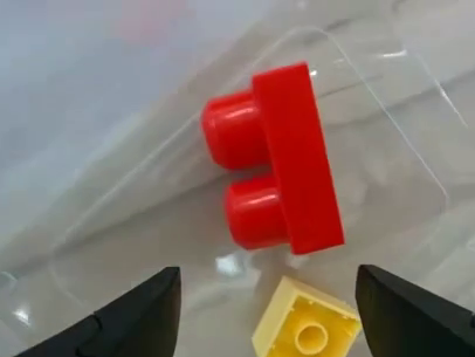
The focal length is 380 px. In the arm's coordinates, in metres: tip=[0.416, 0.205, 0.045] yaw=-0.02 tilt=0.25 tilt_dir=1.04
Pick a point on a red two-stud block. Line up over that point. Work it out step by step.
Red two-stud block: at (277, 160)
Where the gripper would land: (251, 251)
Error right in the image: about 0.007 m
Error up in the image: about 0.034 m
Image right, in the arm's axes = (cos(yaw), sin(yaw)) = (cos(-0.02), sin(-0.02)) = (1.000, -0.020)
Image up, in the arm's axes = (-sin(yaw), cos(yaw)) = (0.020, 1.000)
Move = error right * image right + error up * image up = 0.007 * (1.000, -0.020) + 0.034 * (0.020, 1.000) = (0.008, 0.034) m
New position = tip + move = (0.416, 0.205) + (0.008, 0.034) = (0.424, 0.239) m
Distance to move = sqrt(0.008^2 + 0.034^2) = 0.035 m
Lined up to begin with (within 0.02 m)? 0.035 >= 0.02, so no
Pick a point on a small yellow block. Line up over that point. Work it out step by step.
Small yellow block: at (305, 331)
Where the gripper would land: (251, 251)
Error right in the image: about 0.025 m
Error up in the image: about -0.038 m
Image right, in the arm's axes = (cos(yaw), sin(yaw)) = (cos(-0.02), sin(-0.02)) = (1.000, -0.020)
Image up, in the arm's axes = (-sin(yaw), cos(yaw)) = (0.020, 1.000)
Move = error right * image right + error up * image up = 0.025 * (1.000, -0.020) + (-0.038) * (0.020, 1.000) = (0.024, -0.038) m
New position = tip + move = (0.416, 0.205) + (0.024, -0.038) = (0.440, 0.167) m
Distance to move = sqrt(0.024^2 + (-0.038)^2) = 0.045 m
Lined up to begin with (within 0.02 m)? 0.045 >= 0.02, so no
